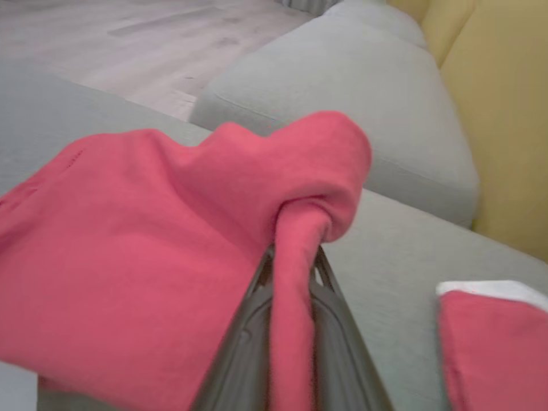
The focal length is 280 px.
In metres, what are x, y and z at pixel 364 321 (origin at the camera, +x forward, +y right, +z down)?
(0.186, 0.063, 0.080)

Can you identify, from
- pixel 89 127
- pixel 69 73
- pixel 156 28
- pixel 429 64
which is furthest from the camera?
pixel 156 28

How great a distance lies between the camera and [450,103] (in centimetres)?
72.9

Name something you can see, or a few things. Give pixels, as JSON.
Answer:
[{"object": "cloth", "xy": [289, 240]}]

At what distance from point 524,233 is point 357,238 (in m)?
0.37

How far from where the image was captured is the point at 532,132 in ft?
1.54

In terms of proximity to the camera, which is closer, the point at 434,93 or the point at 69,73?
the point at 434,93

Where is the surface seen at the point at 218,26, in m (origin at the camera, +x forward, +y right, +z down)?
(1.975, -0.369, -1.195)

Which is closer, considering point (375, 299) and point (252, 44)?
point (375, 299)

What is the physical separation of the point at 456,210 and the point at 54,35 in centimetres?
177.9

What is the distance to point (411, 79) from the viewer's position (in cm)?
74.7

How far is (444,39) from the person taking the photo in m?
1.26

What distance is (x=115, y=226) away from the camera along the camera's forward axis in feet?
0.41

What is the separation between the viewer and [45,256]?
122 millimetres

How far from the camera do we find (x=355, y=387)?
0.05m

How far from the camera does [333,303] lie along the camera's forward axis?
0.230 feet

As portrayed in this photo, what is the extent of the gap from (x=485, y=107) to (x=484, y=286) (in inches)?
26.58

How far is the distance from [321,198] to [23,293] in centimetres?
12.6
